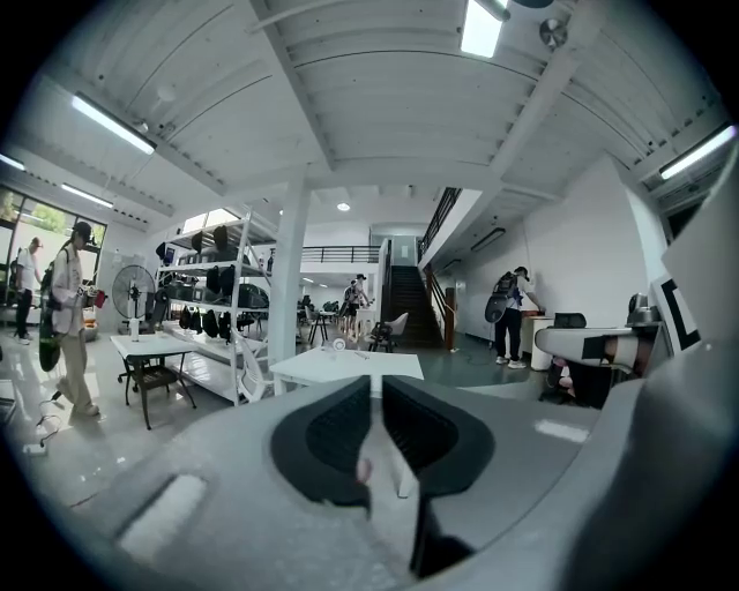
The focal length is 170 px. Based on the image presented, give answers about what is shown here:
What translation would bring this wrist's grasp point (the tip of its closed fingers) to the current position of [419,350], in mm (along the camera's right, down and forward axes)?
(942, 1124, 3172)

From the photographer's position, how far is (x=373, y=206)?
680.5cm

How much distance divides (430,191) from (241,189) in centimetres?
636.7

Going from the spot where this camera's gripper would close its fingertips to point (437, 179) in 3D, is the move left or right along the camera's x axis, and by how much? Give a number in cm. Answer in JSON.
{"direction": "right", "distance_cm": 74.3}

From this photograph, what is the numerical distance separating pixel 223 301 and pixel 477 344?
4.680 metres

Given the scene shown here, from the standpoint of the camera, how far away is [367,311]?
3.665 metres

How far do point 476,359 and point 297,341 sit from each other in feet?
11.153

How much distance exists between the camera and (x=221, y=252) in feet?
4.710

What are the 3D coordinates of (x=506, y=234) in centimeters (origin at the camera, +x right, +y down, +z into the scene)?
(277.9, -116.2, 298.7)

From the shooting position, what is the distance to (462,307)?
4904 mm

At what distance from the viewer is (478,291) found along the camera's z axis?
4191 millimetres

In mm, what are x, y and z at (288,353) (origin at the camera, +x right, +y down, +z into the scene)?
(-912, 688, 1737)

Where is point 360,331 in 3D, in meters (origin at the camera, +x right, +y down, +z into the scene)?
(-0.256, 0.966, 4.037)

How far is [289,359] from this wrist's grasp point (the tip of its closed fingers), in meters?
1.067

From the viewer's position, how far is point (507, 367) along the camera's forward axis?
213.6 cm

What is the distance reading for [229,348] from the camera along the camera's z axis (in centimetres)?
137.3

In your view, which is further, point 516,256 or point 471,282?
point 471,282

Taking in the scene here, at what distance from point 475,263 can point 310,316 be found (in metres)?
4.339

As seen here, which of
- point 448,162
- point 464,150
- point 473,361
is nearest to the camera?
point 464,150

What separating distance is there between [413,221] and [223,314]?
6879mm

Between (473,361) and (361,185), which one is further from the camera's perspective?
(473,361)

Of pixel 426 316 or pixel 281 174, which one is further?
pixel 426 316

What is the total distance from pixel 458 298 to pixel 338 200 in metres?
5.783

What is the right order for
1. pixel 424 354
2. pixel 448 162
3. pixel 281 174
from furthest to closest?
pixel 424 354 → pixel 281 174 → pixel 448 162

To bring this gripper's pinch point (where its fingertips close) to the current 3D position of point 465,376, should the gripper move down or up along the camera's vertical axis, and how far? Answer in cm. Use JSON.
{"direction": "down", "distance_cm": 107.1}

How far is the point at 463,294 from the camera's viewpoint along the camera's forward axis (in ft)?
16.162

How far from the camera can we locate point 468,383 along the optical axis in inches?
70.19
